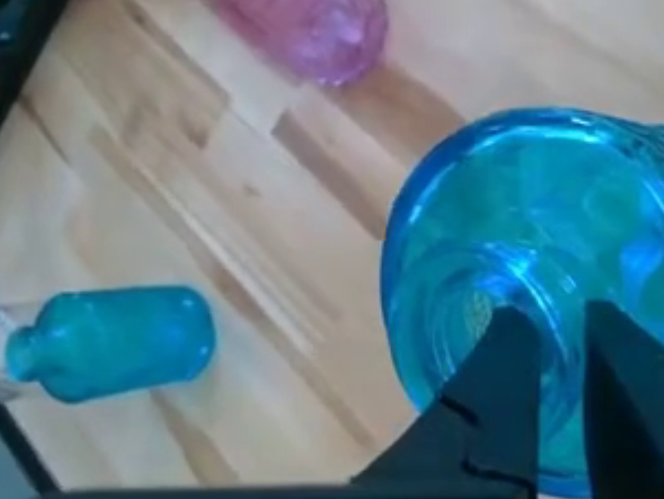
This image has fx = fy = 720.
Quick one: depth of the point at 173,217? About 52.0 cm
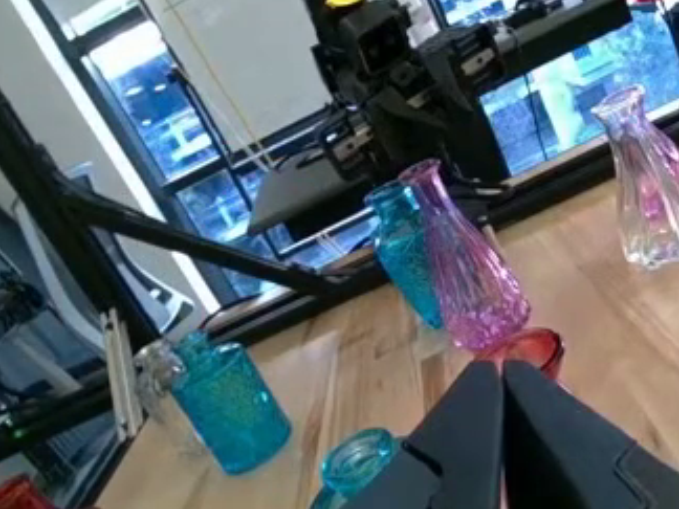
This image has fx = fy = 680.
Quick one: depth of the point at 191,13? About 332.4 cm
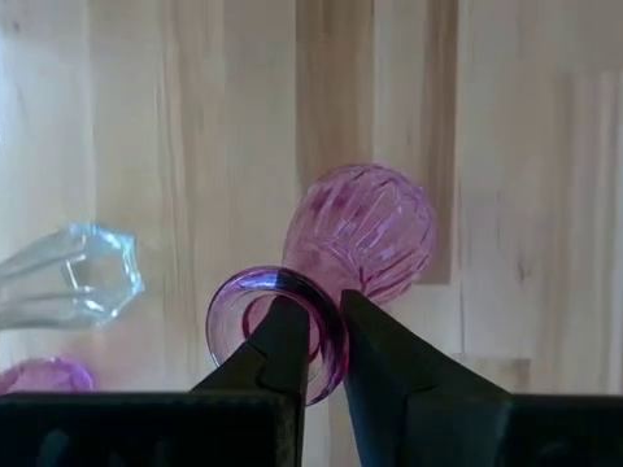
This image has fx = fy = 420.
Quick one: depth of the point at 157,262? About 26.6 cm
